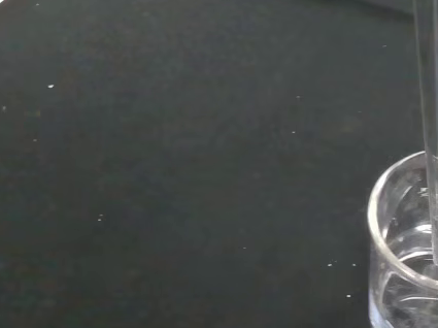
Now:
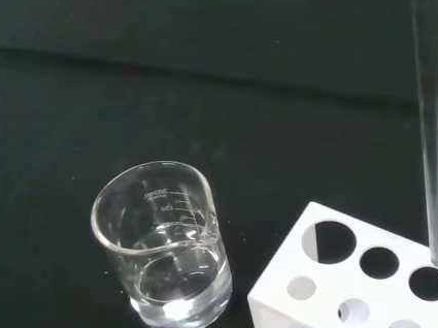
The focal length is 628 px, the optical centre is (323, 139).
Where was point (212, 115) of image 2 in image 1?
out of view
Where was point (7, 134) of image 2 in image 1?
[222, 61]
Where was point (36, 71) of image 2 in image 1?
out of view
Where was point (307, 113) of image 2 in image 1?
out of view
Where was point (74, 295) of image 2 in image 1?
[290, 285]
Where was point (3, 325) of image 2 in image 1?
[202, 302]
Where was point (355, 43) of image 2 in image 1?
out of view
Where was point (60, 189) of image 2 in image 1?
[278, 141]
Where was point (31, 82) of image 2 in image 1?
[252, 4]
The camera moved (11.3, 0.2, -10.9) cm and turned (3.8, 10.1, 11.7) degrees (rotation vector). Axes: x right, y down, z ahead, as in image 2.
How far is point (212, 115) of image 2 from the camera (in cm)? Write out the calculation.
Same point in image 1: out of view, so can't triangulate
Depth ≈ 55.6 cm
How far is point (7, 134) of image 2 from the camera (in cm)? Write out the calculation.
Same point in image 1: (222, 61)
Lens distortion: too large to triangulate
Depth ≈ 54.9 cm
